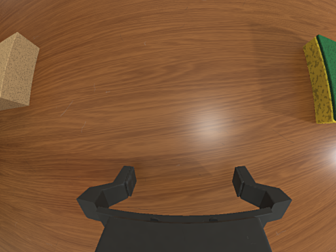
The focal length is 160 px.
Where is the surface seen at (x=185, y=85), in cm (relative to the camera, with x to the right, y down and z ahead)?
(1.7, -4.0, 15.6)

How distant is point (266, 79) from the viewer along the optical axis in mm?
151

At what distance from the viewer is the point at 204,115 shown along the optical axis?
153 millimetres

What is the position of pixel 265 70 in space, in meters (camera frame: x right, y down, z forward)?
(0.108, -0.061, 0.152)

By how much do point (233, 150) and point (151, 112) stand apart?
0.087 metres

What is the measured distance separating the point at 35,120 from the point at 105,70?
0.117 metres

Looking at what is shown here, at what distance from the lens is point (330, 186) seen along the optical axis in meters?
0.135

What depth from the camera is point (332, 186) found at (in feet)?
0.440

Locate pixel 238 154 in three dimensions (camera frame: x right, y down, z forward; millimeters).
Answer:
(68, 29, 148)

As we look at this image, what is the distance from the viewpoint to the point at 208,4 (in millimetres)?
161

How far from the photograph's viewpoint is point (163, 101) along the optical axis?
156mm

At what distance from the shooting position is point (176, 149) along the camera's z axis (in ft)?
0.498

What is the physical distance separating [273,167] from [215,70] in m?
0.120

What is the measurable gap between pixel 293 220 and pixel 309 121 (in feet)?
0.411

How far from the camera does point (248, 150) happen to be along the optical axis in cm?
14.8

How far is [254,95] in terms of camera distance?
15.1 centimetres

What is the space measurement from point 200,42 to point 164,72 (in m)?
0.054

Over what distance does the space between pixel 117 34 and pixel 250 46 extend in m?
0.157
